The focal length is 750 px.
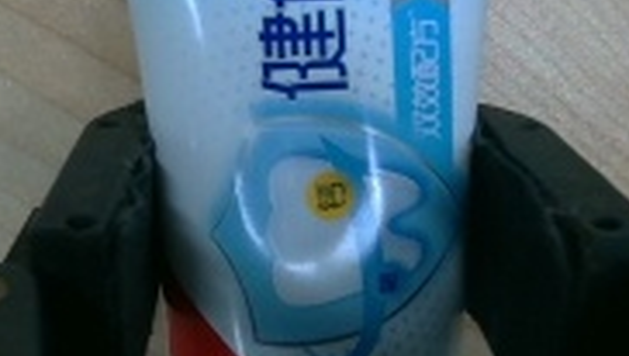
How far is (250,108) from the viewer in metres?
0.08

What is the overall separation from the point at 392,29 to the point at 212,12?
0.02m

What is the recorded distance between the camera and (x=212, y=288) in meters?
0.08

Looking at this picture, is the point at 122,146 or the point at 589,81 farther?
the point at 589,81

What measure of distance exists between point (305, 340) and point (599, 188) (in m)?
0.03

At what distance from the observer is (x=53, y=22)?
0.10 meters

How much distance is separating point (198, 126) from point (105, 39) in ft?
0.12

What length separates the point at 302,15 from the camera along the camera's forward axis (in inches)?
2.95

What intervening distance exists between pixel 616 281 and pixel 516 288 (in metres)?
0.01

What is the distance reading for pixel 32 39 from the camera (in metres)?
0.10

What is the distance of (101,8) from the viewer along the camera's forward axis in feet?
0.34

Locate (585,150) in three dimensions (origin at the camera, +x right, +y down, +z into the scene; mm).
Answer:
(41, -4, 119)

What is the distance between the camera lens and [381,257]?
0.257ft

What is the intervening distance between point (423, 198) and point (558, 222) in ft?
0.04

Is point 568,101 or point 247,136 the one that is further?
point 568,101

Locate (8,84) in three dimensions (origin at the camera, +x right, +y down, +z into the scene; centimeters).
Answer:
(-4.4, -1.3, 10.3)

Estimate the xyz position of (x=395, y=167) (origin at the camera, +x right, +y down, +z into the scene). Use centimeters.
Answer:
(0.8, -0.1, 7.8)

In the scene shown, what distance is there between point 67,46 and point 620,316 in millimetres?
77

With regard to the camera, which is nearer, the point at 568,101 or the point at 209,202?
the point at 209,202

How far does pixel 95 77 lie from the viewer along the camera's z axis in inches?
4.13

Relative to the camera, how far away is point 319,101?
76mm
